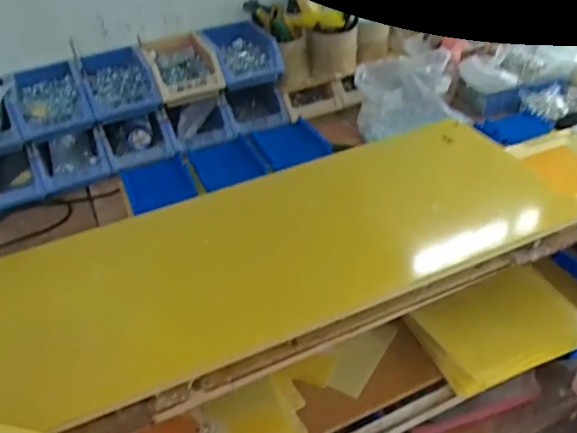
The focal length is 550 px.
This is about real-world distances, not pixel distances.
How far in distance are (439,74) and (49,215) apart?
824 millimetres

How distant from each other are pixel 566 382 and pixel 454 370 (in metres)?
0.516

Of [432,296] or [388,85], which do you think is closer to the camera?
[432,296]

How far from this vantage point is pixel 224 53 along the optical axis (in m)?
1.182

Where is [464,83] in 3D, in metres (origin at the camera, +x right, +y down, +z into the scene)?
(0.380, -0.288, 1.192)

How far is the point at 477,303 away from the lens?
1.273m

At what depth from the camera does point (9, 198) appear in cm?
104.7

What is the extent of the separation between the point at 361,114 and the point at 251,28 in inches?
12.31

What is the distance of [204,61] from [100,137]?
26.0 cm

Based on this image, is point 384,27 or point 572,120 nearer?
point 572,120

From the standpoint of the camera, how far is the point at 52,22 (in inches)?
42.13

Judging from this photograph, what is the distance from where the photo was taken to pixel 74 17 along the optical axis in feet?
3.583

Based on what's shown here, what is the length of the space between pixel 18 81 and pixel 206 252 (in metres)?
0.607

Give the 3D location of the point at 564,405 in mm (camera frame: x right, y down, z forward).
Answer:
(729, 499, 1459)

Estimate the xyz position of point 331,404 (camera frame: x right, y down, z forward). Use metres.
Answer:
(0.088, 0.383, 1.123)

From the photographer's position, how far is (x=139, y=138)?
1.102 metres

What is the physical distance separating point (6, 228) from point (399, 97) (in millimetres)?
845

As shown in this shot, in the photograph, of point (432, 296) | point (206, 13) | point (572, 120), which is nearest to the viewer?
point (432, 296)

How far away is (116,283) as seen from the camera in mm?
698

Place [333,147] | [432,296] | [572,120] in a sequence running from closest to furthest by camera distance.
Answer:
[432,296] → [333,147] → [572,120]

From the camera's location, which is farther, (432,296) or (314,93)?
(314,93)

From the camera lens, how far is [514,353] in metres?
1.165

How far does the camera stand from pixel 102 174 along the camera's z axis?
1090mm
